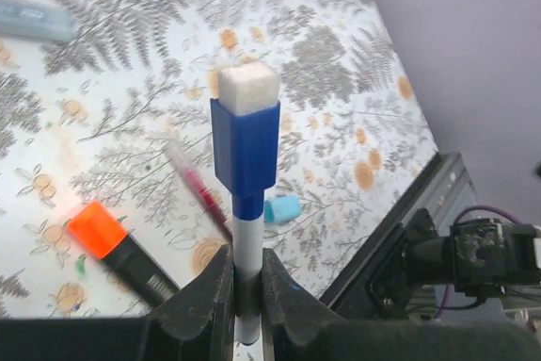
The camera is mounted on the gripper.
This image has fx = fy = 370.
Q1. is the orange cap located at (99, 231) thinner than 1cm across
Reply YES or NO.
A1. NO

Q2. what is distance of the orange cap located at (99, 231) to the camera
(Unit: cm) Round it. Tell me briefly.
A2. The orange cap located at (99, 231) lies at roughly 25cm from the camera.

